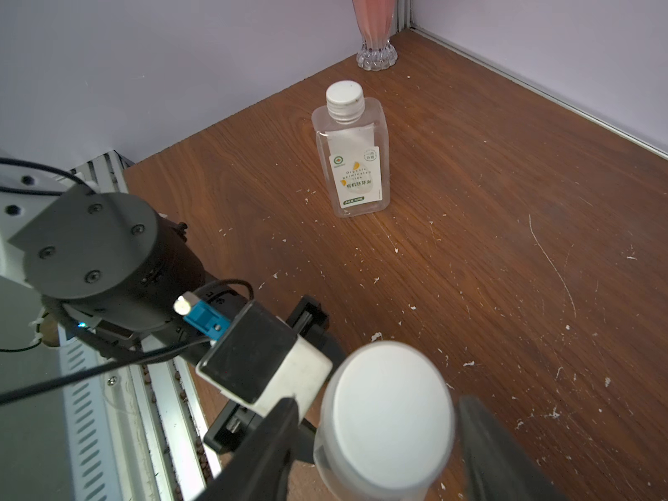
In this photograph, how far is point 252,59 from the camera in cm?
58.5

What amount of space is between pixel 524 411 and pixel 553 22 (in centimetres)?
57.8

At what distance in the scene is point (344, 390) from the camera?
84mm

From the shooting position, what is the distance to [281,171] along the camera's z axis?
0.498 metres

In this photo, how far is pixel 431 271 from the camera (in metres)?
0.356

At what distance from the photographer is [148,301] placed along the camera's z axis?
18.2 centimetres

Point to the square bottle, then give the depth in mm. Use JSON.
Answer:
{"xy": [351, 165], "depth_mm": 338}

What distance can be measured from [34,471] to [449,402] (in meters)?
0.439

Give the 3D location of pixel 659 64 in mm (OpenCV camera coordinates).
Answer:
(473, -254, 357)

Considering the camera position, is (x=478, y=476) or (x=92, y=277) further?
(x=92, y=277)

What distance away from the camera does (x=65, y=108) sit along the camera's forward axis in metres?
0.512

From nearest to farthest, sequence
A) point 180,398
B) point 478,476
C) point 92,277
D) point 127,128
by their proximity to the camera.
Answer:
1. point 478,476
2. point 92,277
3. point 180,398
4. point 127,128

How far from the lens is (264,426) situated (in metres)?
0.077

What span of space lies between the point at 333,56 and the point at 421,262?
0.533 meters

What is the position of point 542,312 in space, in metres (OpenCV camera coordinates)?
(0.249, 0.069, 0.307)

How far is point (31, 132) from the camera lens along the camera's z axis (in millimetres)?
513

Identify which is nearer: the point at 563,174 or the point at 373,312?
the point at 373,312

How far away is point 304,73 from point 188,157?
1.015ft
